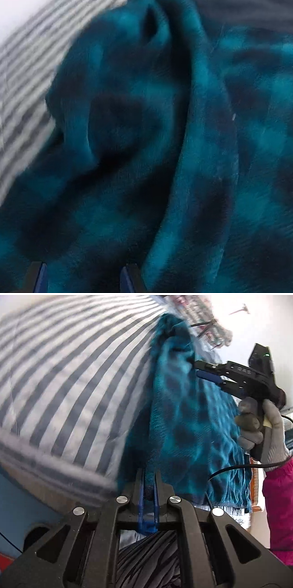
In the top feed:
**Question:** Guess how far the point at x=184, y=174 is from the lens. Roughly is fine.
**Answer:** About 6 inches.

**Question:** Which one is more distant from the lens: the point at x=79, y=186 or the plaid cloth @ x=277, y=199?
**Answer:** The point at x=79, y=186.

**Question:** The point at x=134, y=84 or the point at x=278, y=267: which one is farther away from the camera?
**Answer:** The point at x=134, y=84.

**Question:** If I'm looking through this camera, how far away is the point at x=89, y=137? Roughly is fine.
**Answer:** About 6 inches.

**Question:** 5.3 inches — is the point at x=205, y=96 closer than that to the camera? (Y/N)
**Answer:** N.

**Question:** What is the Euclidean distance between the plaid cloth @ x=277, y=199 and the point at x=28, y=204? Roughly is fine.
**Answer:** About 6 inches.

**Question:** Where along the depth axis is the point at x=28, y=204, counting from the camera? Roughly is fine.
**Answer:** About 6 inches.

